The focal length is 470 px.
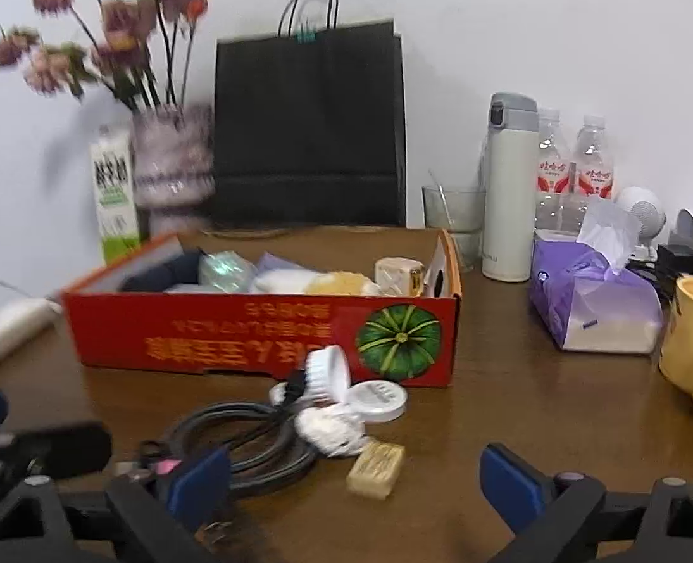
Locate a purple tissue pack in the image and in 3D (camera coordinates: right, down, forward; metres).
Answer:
(590, 300), at (0.199, 0.011, 0.350)

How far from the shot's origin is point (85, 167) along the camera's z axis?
766mm

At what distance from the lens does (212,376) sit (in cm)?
34.7

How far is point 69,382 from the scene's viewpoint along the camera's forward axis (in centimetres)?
34.0

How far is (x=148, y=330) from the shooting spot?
1.120ft

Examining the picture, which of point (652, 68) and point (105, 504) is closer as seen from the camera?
point (105, 504)

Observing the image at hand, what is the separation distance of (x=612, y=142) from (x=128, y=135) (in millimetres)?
707

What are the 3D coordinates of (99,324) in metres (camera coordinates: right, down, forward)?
(-0.202, 0.030, 0.348)

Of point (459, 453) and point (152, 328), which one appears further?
point (152, 328)

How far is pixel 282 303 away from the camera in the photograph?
314 millimetres

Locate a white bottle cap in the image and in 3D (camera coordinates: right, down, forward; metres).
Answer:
(327, 373), at (-0.012, 0.057, 0.292)

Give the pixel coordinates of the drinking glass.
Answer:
(450, 211)

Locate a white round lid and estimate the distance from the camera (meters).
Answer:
(378, 399), 0.293 meters

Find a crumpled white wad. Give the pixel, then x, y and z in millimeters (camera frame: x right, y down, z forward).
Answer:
[330, 430], at (-9, 80, 246)

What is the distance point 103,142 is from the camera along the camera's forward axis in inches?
25.15

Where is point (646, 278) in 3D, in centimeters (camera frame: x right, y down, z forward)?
(40.4, -1.5, 54.7)

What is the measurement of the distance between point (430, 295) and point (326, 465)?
10.15 inches

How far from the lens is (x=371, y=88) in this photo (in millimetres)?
534

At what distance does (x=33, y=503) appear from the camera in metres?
0.07

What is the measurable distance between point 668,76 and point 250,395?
696 mm

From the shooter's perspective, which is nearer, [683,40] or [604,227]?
[604,227]

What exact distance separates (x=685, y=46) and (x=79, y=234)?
1090mm

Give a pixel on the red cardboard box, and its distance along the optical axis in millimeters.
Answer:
[261, 338], 327 millimeters
